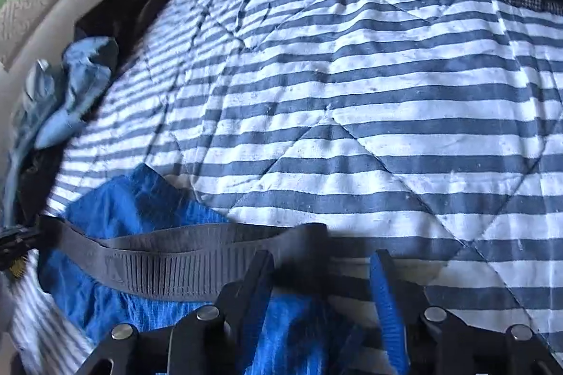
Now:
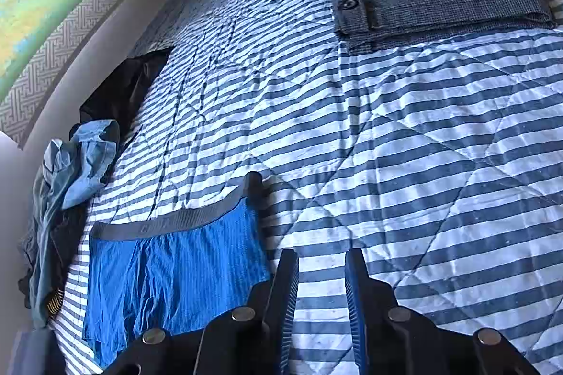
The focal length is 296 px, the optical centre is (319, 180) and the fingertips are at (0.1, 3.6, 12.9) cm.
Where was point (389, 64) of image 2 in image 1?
out of view
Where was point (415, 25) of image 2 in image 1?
out of view
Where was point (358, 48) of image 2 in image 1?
out of view
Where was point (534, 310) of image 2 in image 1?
out of view
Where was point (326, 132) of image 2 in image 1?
[490, 116]
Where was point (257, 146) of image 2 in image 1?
[345, 105]
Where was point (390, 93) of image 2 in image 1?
out of view
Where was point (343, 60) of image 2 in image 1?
[500, 7]
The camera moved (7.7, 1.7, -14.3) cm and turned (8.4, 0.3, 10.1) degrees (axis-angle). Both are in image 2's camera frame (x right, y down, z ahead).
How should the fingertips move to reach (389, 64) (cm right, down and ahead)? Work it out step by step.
In image 1: out of view, so can't triangulate
Depth ≈ 28.2 cm
Right of the camera ≈ 7.2 cm
Down from the camera ≈ -12.0 cm
Offset = (right, down, depth) − fingertips = (7.2, -12.0, 28.2) − (0.1, 3.6, 12.9) = (7.1, -15.6, 15.3) cm
If I closed now, would that point be between the fingertips? no
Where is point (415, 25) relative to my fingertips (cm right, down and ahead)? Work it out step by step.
In image 1: out of view, so can't triangulate
Depth ≈ 26.7 cm
Right of the camera ≈ 10.0 cm
Down from the camera ≈ -16.2 cm
Offset = (right, down, depth) − fingertips = (10.0, -16.2, 26.7) − (0.1, 3.6, 12.9) = (9.9, -19.8, 13.8) cm
If I closed now, would that point be between the fingertips? no
